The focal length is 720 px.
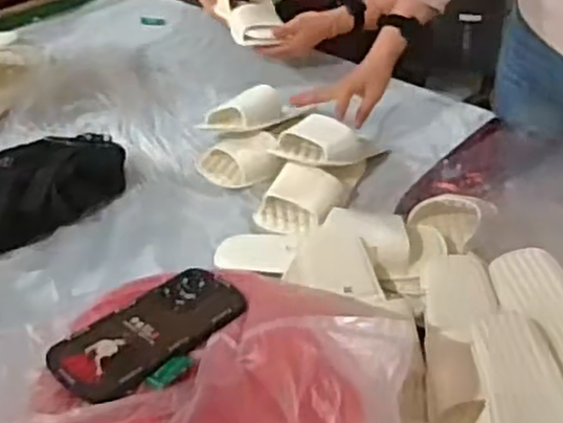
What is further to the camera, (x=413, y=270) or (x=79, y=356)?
(x=413, y=270)

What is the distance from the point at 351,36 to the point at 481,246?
25.50 inches

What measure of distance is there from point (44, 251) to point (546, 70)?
83.4cm

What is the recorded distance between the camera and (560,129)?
1220mm

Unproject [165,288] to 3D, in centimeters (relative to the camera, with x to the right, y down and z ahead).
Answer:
(-10.7, 7.3, 70.7)

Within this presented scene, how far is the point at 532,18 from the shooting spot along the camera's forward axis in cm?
115.0

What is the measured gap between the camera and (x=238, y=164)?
1077mm

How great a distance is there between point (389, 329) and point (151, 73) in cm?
95.0

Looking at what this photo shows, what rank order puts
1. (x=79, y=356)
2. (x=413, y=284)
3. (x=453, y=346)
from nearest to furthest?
(x=79, y=356), (x=453, y=346), (x=413, y=284)

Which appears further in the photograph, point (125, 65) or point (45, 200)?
point (125, 65)

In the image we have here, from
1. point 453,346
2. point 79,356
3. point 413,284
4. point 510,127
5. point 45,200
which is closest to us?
point 79,356

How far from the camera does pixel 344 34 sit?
1.40 m

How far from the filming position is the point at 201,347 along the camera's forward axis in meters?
0.64

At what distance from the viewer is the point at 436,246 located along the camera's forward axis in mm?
898

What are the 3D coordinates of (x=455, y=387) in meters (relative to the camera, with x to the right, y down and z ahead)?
(0.172, 0.173, 0.690)

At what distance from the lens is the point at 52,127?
1.17 m

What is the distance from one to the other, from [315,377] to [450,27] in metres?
1.52

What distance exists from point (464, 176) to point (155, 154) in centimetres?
47.8

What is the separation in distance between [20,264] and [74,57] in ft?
2.04

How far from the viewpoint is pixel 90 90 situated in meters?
1.32

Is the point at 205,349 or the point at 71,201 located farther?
the point at 71,201

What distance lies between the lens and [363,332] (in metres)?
0.58

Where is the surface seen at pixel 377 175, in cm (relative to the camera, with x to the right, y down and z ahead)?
(15.3, -5.6, 111.7)
